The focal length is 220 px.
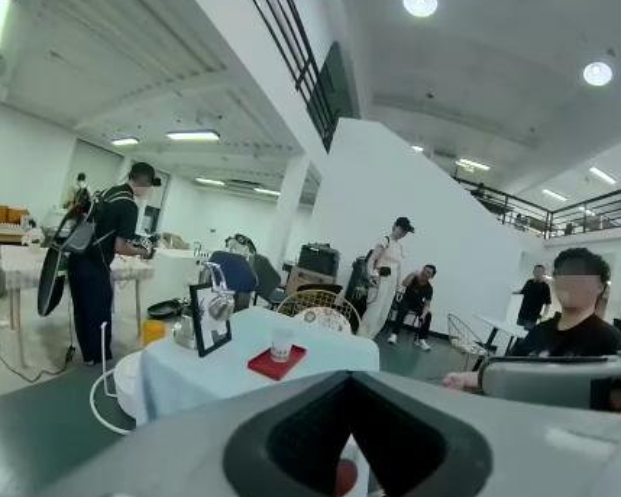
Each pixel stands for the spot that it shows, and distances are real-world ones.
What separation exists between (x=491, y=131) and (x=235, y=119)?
6.54 meters

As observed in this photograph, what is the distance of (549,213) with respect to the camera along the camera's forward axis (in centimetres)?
359.4

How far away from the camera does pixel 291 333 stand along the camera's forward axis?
0.64 metres

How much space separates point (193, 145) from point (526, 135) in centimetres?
841.0

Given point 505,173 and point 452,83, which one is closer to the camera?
point 452,83

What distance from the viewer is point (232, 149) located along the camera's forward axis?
13.424ft

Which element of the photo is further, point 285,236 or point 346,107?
point 346,107

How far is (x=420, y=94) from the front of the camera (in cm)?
472.6

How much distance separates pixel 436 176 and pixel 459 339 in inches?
110.36

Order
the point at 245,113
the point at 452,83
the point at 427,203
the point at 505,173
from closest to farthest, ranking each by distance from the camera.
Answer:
the point at 245,113 → the point at 427,203 → the point at 452,83 → the point at 505,173

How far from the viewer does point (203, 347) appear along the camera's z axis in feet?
1.81

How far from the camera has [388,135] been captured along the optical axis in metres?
3.61

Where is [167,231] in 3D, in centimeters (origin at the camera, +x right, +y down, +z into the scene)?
(-366.2, -47.2, 524.7)

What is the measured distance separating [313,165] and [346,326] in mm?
2918

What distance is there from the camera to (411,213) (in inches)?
132.97

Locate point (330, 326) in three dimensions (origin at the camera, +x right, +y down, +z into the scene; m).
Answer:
(0.120, 0.492, 1.317)

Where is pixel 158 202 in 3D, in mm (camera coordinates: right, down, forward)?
(-3890, -1201, 5150)

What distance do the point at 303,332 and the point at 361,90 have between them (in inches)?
225.56

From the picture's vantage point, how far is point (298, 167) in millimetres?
3168

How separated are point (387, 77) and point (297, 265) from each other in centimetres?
526.3

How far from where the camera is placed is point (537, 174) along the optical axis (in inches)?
167.57

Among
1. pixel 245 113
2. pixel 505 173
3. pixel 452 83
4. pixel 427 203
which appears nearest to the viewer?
pixel 245 113

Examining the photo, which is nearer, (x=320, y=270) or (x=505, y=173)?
(x=320, y=270)
